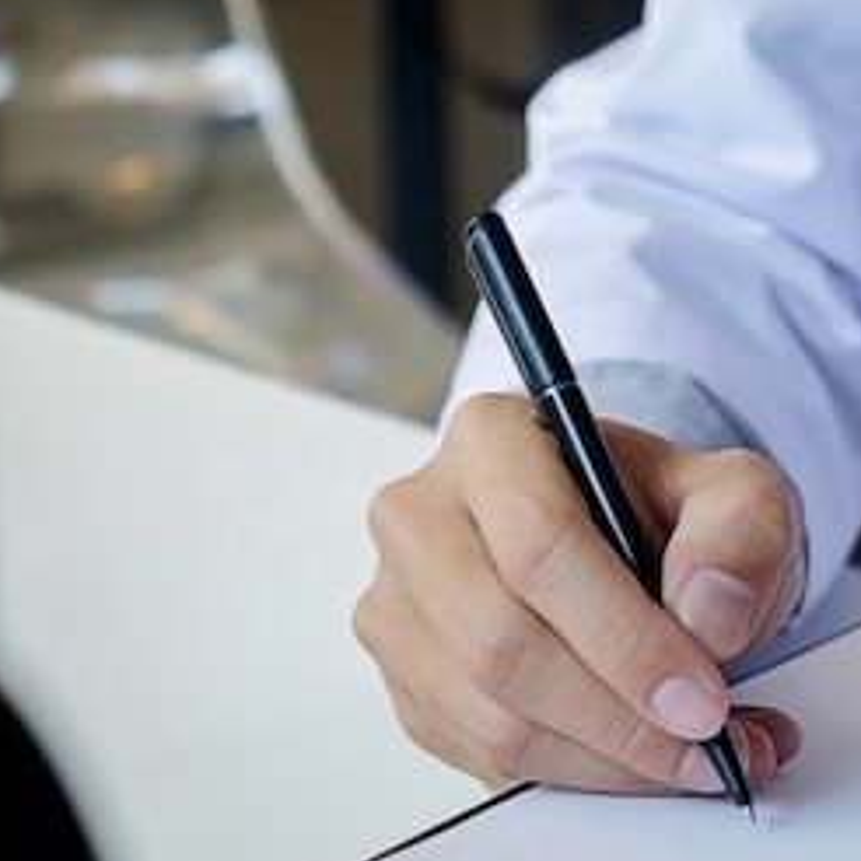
**Question:** Find the true width of the black pen seen at [575, 425]. Use centimeters.
**Answer:** Around 1.0 centimetres across.

**Question:** The length of the black pen seen at [575, 425] is what? Use centimeters.
**Answer:** I'd put the black pen seen at [575, 425] at 14.2 centimetres.

